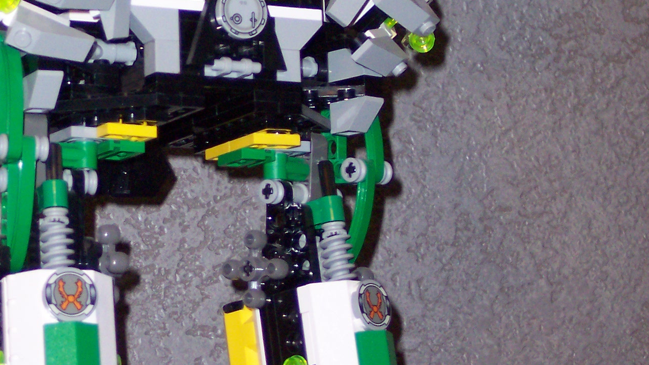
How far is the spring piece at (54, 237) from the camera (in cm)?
83.4
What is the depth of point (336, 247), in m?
0.868
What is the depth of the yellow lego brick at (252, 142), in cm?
86.5
